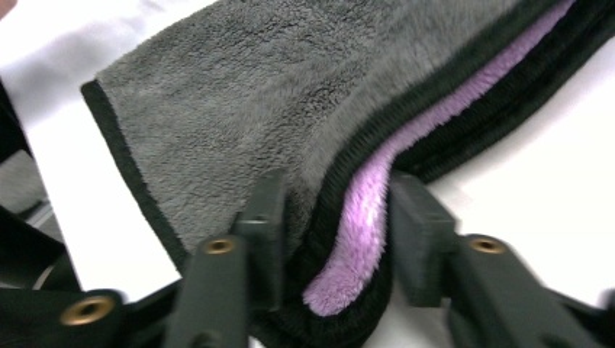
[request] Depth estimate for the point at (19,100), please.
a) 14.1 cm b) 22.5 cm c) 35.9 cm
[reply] b)
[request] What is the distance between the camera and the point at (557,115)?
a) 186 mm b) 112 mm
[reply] b)
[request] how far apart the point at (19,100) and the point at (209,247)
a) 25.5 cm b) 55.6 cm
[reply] a)
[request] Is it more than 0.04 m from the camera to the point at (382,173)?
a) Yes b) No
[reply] a)
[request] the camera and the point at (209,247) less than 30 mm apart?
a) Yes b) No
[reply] b)
